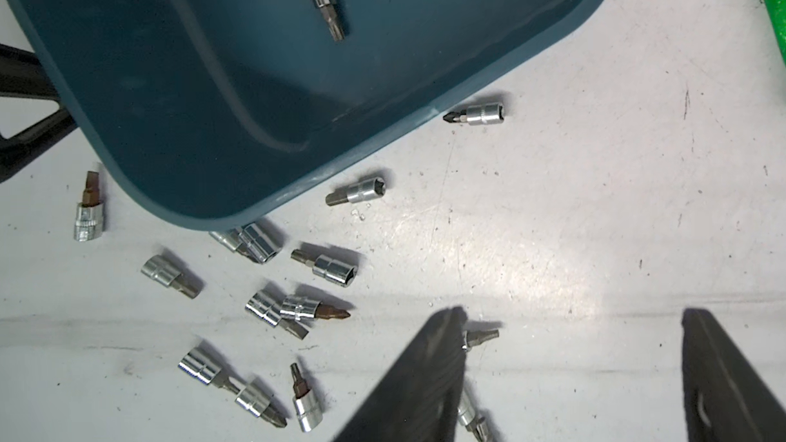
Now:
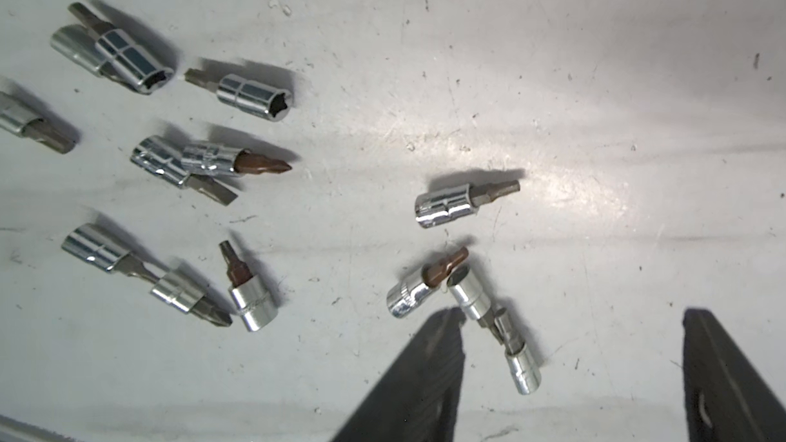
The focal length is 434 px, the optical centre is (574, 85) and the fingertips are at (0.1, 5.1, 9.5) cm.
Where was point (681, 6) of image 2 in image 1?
[597, 231]
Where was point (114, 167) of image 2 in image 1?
[223, 308]
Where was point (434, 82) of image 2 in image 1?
[449, 265]
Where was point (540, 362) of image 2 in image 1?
out of view
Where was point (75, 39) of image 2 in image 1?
[228, 232]
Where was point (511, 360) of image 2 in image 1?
out of view
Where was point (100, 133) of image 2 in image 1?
[218, 284]
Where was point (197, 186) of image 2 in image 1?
[285, 326]
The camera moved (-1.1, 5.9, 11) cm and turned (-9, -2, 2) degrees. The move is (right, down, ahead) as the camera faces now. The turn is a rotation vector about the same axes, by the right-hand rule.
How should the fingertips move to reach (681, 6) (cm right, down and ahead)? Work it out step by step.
Same point in image 1: (597, 231)
Lens distortion: small, but non-square pixels can throw off triangulation
Depth by eye ≈ 13.6 cm
Right of the camera ≈ 3.4 cm
Down from the camera ≈ -2.3 cm
Offset = (right, down, depth) − fingertips = (3.4, -2.3, 13.6) − (0.1, 5.1, 9.5) = (3.3, -7.4, 4.1) cm
Would the fingertips close on that exact spot? no
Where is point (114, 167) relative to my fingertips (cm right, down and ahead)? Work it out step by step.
Same point in image 1: (223, 308)
Lens distortion: small
With the camera's turn undone = (223, 308) rotated by (9, 2, -2) degrees = (275, 234)
Parallax in x = 275 − 114 = 161 px
Pixels from centre = 275 − 574 = -299 px
Depth = (focal length × move right − pixels from centre × move ahead) ÷ parallax = (434 × (-1.1) − (-299) × 11) ÷ 161 = (-477.4 − (-3289)) ÷ 161 = 2811.6 ÷ 161 = 17.5 cm
Right of the camera ≈ -18.6 cm
Down from the camera ≈ 3.1 cm
Offset = (right, down, depth) − fingertips = (-18.6, 3.1, 17.5) − (0.1, 5.1, 9.5) = (-18.7, -2.0, 8.0) cm
Would the fingertips close on that exact spot? no
